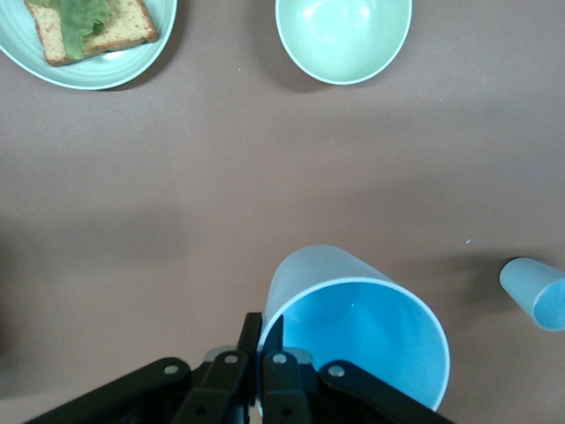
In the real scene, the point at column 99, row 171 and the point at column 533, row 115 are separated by 54.8 cm, point to point.
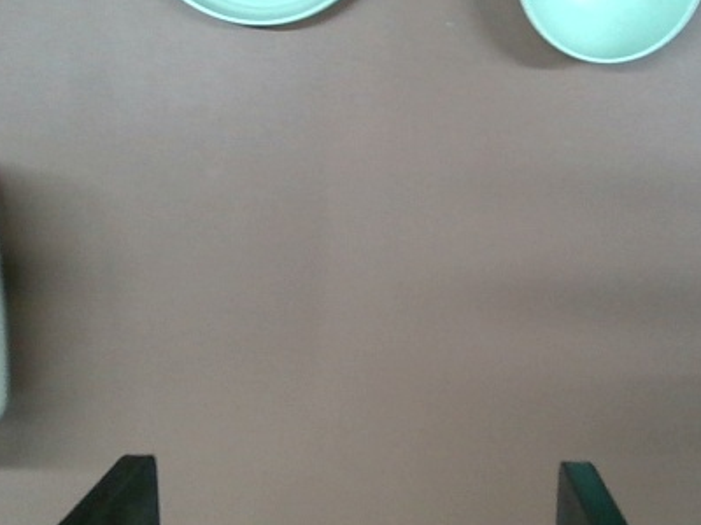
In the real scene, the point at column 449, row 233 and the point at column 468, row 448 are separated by 20.0 cm, point to point.
